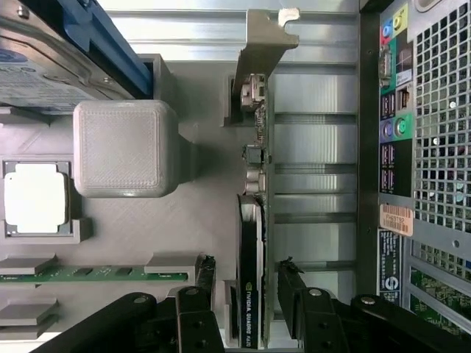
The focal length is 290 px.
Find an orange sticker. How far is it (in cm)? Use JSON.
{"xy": [396, 219], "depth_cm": 19.5}
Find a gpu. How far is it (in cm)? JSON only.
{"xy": [255, 159], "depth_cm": 15.3}
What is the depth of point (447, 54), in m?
0.150
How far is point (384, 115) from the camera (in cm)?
20.8
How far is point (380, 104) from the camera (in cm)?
21.2
